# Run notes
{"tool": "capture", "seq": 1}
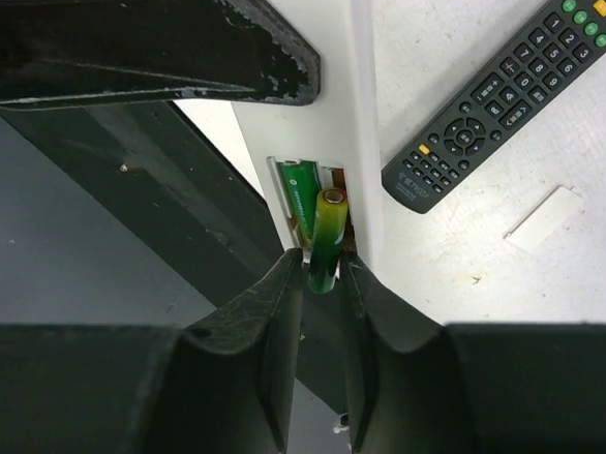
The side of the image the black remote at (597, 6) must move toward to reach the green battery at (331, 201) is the left.
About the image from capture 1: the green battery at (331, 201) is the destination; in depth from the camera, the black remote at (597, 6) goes closer
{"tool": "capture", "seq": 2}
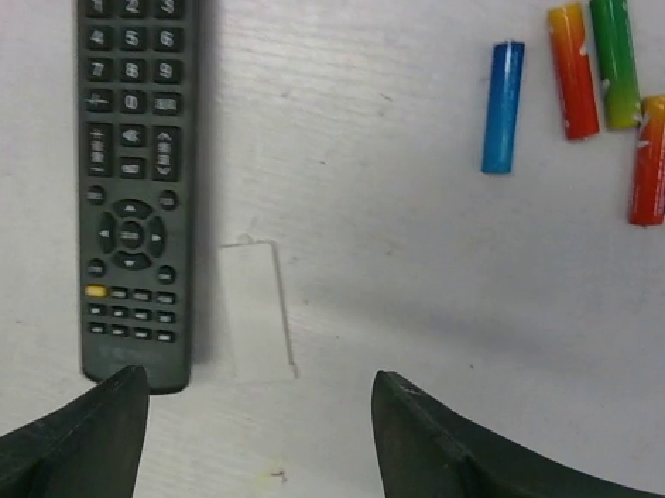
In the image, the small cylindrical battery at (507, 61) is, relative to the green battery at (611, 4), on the left.
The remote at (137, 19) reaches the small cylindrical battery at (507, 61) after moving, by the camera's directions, 12.7 cm right, 2.1 cm down and 1.2 cm back.
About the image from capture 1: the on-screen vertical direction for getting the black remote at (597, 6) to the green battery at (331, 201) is down
